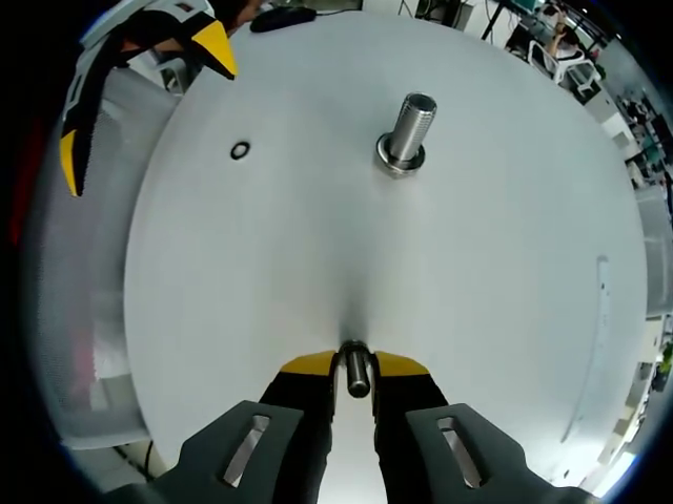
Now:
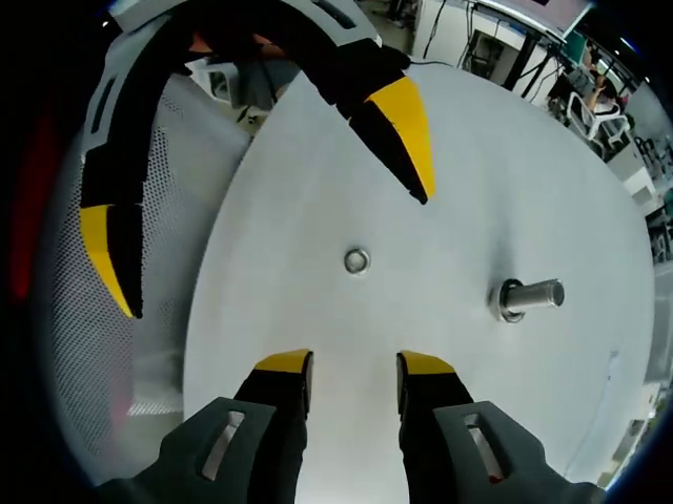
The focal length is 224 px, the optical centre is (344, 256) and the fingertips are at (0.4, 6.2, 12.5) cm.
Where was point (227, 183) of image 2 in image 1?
[157, 138]
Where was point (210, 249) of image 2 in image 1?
[142, 194]
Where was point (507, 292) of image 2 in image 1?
[390, 141]
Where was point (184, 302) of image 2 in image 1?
[123, 245]
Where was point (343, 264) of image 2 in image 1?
[230, 155]
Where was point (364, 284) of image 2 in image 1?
[246, 165]
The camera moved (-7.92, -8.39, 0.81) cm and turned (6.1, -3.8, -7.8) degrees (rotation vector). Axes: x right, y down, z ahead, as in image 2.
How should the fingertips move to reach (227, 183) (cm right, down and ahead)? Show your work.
Match in image 1: (157, 138)
Lens distortion: too large to triangulate
Depth by eye ≈ 19.9 cm
Right of the camera ≈ -12.0 cm
Down from the camera ≈ -7.6 cm
Offset = (right, down, depth) − fingertips = (-12.0, -7.6, 19.9) − (0.4, 6.2, 12.5) = (-12.4, -13.8, 7.4) cm
Between the fingers? no
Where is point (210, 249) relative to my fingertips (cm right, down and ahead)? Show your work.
Match in image 1: (142, 194)
Lens distortion: too large to triangulate
Depth by eye ≈ 17.7 cm
Right of the camera ≈ -12.1 cm
Down from the camera ≈ -0.7 cm
Offset = (right, down, depth) − fingertips = (-12.1, -0.7, 17.7) − (0.4, 6.2, 12.5) = (-12.5, -6.9, 5.2) cm
Between the fingers? no
